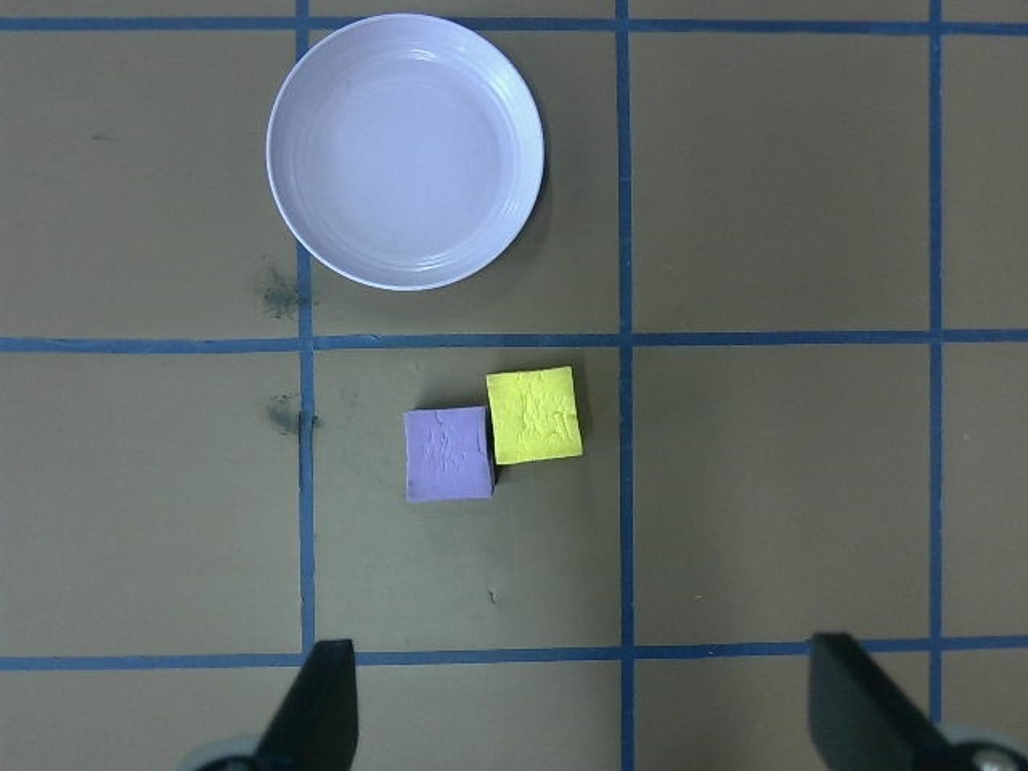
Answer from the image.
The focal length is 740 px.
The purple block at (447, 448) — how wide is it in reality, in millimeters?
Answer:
around 56 mm
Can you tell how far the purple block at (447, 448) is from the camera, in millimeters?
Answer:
around 503 mm
